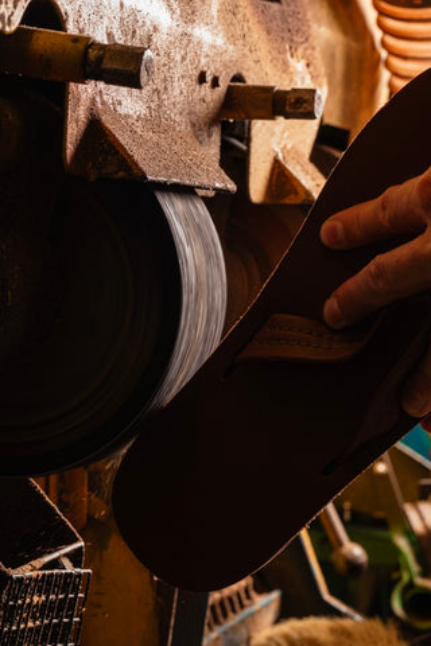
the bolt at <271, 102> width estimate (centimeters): 3
